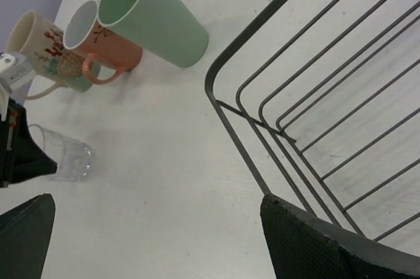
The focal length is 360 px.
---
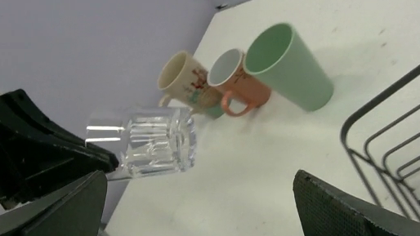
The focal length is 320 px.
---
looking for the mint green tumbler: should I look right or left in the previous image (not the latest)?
left
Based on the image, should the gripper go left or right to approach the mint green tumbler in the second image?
right
